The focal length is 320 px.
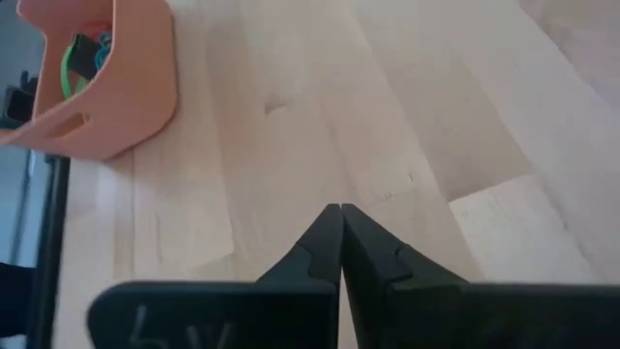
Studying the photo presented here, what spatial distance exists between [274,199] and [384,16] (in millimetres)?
160

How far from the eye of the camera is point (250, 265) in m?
0.210

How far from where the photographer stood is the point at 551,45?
0.605 ft

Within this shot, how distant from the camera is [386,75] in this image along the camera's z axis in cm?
22.0

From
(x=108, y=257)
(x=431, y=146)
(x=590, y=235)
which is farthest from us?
(x=108, y=257)

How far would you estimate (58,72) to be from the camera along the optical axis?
32.9 centimetres

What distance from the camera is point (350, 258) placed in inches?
3.64

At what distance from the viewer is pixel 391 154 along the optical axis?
0.652ft

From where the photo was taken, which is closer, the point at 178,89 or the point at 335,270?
the point at 335,270

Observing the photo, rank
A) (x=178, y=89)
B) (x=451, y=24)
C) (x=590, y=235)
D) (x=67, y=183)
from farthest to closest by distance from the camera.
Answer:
(x=67, y=183)
(x=178, y=89)
(x=451, y=24)
(x=590, y=235)

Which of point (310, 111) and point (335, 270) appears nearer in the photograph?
point (335, 270)

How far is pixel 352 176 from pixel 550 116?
0.375 feet

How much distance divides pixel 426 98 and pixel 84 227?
1.018ft

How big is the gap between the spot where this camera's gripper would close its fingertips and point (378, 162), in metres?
0.101

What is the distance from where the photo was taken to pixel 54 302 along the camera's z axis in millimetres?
274

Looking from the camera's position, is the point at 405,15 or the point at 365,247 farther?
the point at 405,15

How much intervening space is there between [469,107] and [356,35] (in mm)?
104

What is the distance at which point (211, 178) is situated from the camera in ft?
0.814

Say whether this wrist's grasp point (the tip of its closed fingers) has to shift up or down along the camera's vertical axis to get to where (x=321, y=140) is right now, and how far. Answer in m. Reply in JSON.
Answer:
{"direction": "up", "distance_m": 0.043}

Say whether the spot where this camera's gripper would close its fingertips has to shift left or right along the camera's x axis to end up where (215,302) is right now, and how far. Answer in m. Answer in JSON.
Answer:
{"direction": "left", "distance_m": 0.021}

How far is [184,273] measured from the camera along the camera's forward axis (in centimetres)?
22.7

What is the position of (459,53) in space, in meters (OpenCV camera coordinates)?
(0.099, -0.079, 0.205)

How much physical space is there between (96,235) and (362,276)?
0.284 metres

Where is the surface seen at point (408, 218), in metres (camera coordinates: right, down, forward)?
(0.057, 0.025, 0.181)

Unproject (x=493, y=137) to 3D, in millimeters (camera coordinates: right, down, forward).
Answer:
(106, -22, 179)

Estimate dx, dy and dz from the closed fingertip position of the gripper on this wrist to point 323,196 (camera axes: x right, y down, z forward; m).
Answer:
(-0.001, -0.005, 0.097)

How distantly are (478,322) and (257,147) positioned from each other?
217 millimetres
